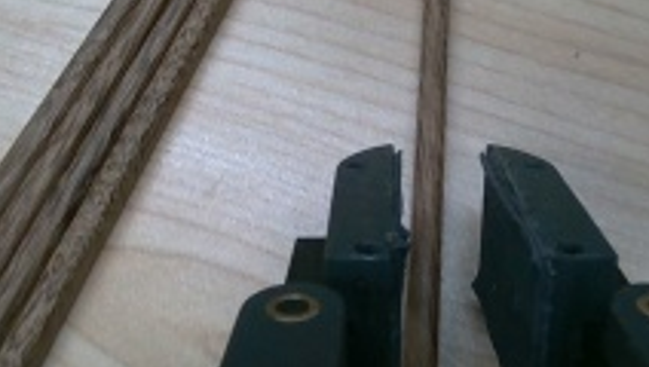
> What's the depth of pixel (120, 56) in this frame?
Maybe 13.5 centimetres.
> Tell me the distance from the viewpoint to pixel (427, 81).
12.9 centimetres from the camera.
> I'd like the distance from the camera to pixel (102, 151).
About 13.0 centimetres from the camera.
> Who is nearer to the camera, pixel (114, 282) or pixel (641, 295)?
Closer: pixel (641, 295)
